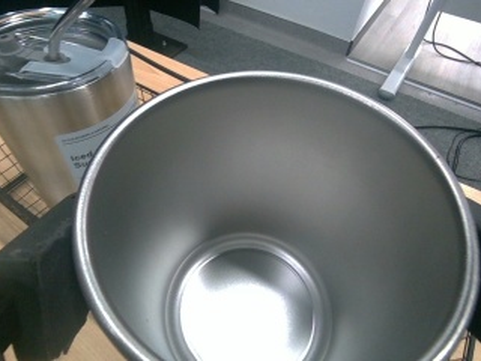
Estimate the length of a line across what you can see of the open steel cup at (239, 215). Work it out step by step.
Actual size ≈ 7.9 cm
Opposite edges: (75, 215), (471, 215)
Size in the image = 471 − 75 = 396 px
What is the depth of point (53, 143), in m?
0.181
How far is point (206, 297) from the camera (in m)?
0.104
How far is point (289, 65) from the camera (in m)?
1.565
